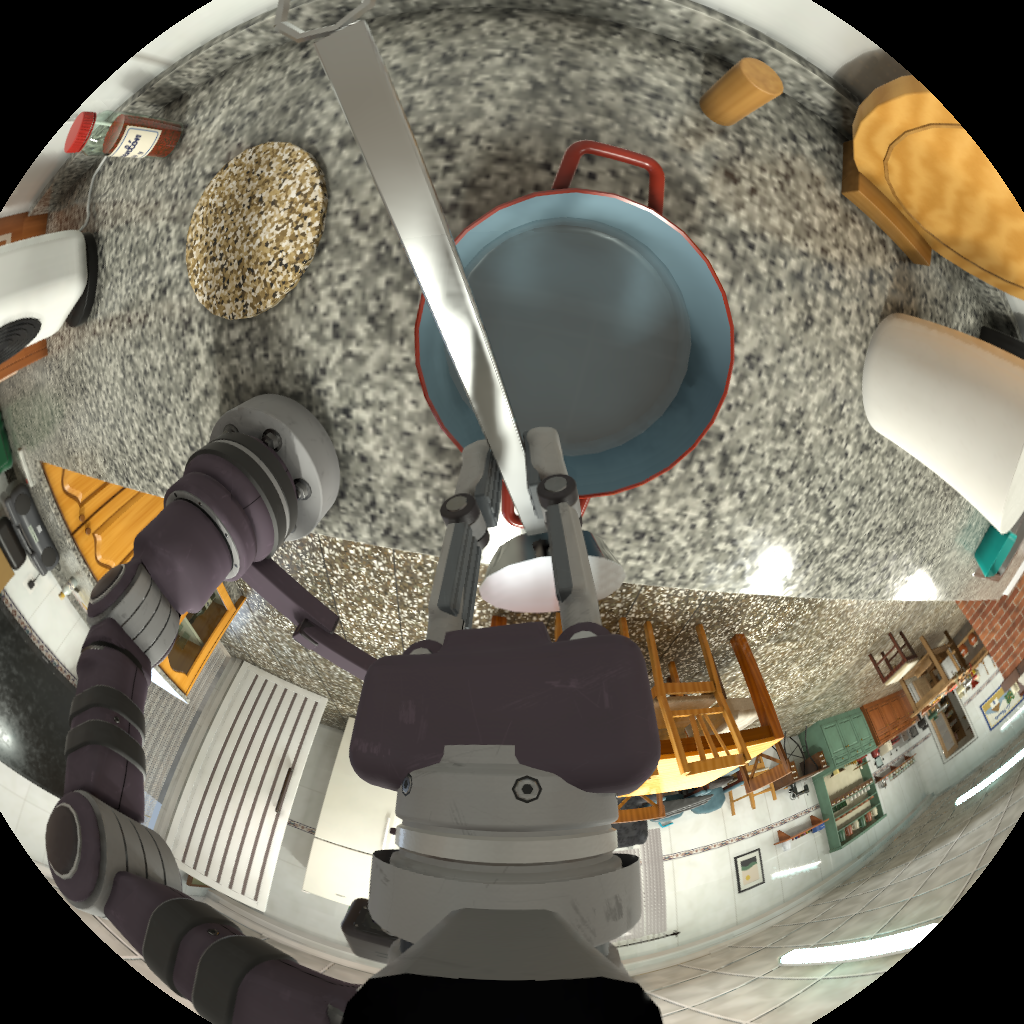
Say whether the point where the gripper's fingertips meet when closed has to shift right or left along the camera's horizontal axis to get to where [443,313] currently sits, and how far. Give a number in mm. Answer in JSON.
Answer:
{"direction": "left", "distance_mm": 18}

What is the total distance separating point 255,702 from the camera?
2.263m

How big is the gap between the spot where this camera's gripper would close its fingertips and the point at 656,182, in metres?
0.200

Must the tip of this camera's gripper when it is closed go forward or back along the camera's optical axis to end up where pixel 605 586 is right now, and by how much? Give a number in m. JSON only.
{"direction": "forward", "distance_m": 0.072}

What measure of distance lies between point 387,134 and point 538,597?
216mm

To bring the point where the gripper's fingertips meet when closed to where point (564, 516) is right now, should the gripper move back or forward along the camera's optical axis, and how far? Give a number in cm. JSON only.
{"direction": "back", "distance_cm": 3.5}

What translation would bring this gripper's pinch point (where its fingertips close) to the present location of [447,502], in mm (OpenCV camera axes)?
(-20, 11, -19)

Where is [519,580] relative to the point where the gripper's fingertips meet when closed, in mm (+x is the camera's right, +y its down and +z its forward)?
(4, 50, 57)

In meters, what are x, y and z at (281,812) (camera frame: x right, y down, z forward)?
(-1.786, 2.328, 1.647)

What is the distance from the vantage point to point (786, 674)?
7.329 feet

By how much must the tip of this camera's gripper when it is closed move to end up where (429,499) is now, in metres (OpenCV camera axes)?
(-0.090, 0.000, 0.254)

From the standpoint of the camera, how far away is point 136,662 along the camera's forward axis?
121 millimetres

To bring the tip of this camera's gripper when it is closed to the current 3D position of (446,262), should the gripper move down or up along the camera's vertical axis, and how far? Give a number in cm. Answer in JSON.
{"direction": "up", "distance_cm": 4.6}

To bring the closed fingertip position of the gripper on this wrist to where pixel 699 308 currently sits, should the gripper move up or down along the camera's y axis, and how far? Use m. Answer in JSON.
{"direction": "up", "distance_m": 0.129}

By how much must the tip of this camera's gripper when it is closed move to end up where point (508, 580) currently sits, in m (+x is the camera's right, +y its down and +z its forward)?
(-0.002, 0.050, 0.056)

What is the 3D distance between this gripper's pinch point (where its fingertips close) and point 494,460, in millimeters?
8

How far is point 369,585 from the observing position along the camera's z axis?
172.9 centimetres

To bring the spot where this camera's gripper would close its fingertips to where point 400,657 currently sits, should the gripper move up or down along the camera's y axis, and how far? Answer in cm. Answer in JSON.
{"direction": "down", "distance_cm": 4.2}
